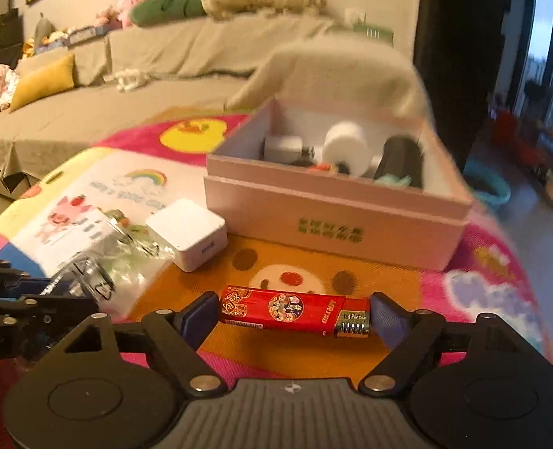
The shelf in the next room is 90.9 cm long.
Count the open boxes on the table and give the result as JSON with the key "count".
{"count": 1}
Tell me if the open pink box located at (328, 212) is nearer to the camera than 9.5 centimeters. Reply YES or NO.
NO
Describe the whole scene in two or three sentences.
A black gripper holds a small, shiny red object with a metallic end above a table with a colourful printed cover. An open pinkish box with several items inside stands on the table, next to a small white block-shaped object. A beige sofa is blurred in the background.
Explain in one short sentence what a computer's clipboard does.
It temporarily stores copied or cut data so that it can be pasted elsewhere.
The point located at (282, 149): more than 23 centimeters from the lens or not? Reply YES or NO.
YES
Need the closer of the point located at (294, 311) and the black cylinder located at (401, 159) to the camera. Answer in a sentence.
In the comparison between the point located at (294, 311) and the black cylinder located at (401, 159), the closer to the camera is the point located at (294, 311).
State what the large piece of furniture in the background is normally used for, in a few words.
Sitting and relaxing
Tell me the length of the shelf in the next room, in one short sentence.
The shelf in the next room is 90.9 cm long.
